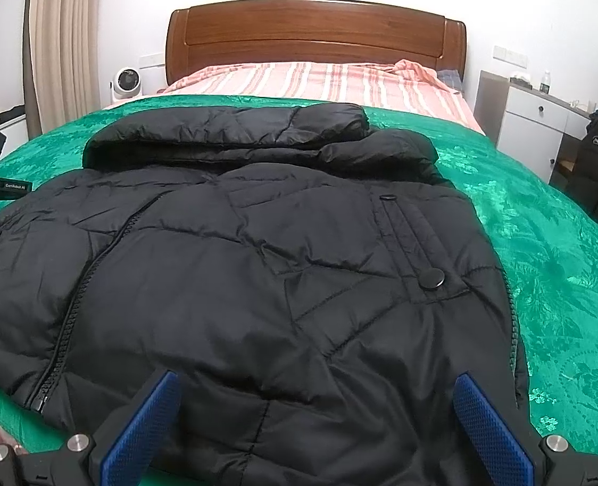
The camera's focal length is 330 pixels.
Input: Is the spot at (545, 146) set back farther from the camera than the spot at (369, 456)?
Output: yep
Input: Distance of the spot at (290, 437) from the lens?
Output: Its depth is about 11.0 cm.
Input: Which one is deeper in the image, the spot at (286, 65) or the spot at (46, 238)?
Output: The spot at (286, 65) is further away.
